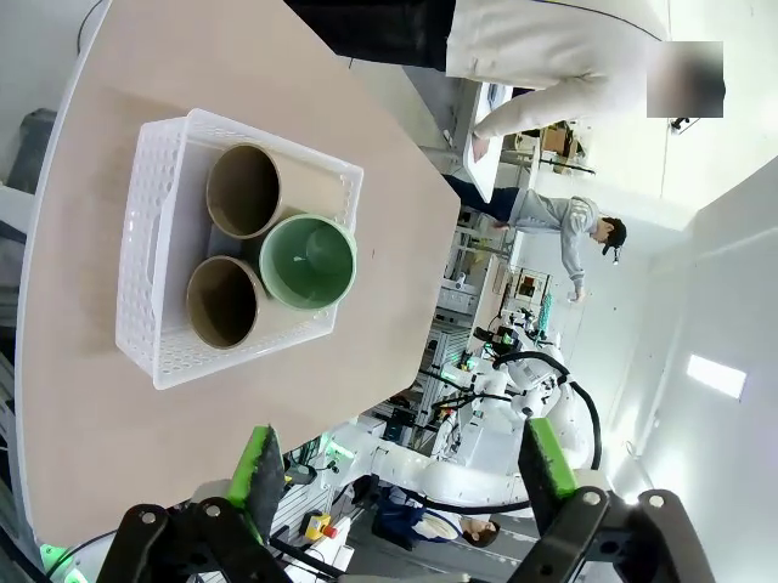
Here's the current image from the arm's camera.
Which way across the photo must the white basket at (168, 236) be dragged so that it reaches the mint green cup? Answer right or left. Answer in JSON.
Answer: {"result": "right"}
Would a robot that picked up the mint green cup and carried it to the white basket at (168, 236) need to move it farther from the camera or closer to the camera? Answer in JSON.
Answer: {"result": "closer"}
I'm curious, is the mint green cup narrower than 0.1 m? Answer in JSON.
Answer: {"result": true}
